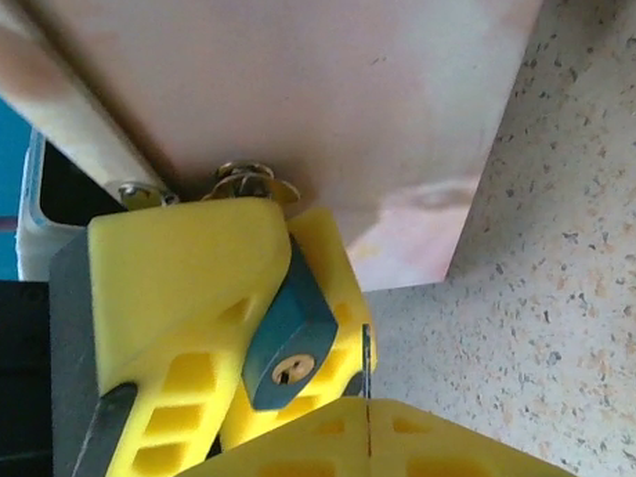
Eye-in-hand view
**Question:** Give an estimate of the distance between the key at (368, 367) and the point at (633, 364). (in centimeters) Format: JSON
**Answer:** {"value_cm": 6.3}

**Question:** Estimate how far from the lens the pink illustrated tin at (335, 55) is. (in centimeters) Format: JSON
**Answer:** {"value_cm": 8.6}

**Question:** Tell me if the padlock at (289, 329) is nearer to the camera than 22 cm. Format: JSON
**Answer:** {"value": true}

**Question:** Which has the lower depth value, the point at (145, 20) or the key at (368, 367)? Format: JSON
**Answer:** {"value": "point at (145, 20)"}

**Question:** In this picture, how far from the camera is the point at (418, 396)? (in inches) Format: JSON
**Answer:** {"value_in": 10.2}

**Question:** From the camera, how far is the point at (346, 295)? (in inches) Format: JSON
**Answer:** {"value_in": 3.9}

